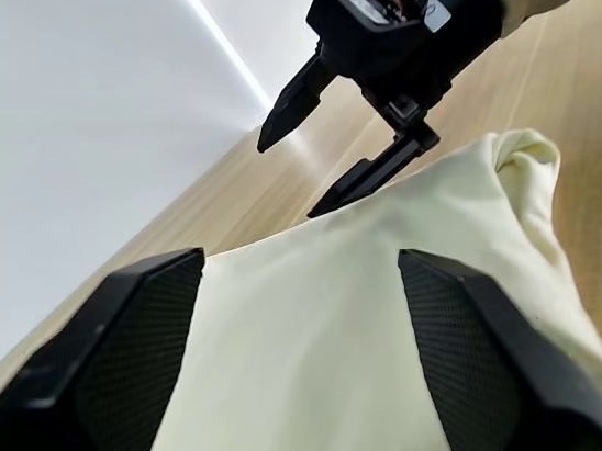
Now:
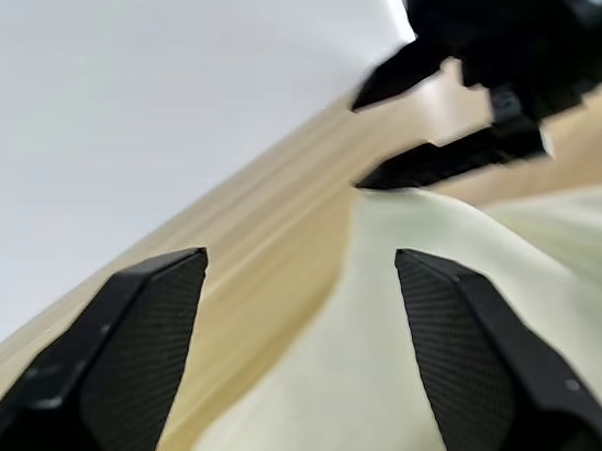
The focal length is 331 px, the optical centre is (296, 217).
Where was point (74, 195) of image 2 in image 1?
out of view
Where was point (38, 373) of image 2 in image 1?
on the gripper
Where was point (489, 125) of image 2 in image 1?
moved
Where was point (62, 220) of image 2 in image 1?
out of view
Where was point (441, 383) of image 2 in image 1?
on the gripper
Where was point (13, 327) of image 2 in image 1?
out of view
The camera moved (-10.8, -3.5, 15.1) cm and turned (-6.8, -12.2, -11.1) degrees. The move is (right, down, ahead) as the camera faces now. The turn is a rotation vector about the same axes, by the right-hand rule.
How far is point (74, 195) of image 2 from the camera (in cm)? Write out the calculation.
Match in image 1: out of view, so can't triangulate
Depth by eye ≈ 46.0 cm
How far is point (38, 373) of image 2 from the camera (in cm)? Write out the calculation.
Match in image 1: it moves with the camera, so can't triangulate
Depth by eye ≈ 5.1 cm
